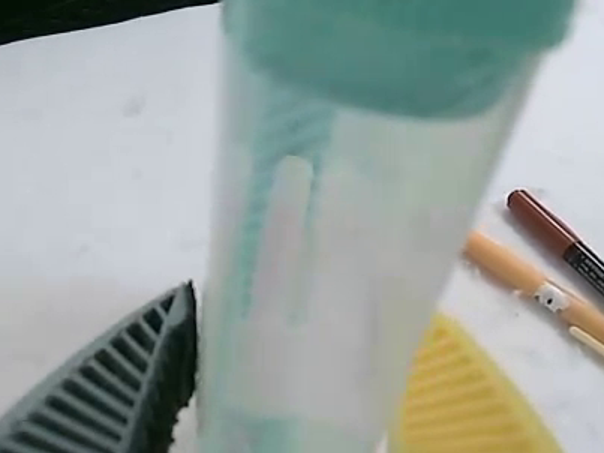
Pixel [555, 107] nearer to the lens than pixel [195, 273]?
Nope

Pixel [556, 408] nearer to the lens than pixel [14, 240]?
Yep

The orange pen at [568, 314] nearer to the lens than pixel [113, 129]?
Yep

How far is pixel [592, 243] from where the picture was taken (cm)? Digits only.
34.3

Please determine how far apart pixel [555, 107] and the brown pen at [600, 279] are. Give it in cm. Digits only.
14.9

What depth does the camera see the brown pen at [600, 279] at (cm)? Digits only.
31.9

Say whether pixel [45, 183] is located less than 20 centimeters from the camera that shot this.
Nope

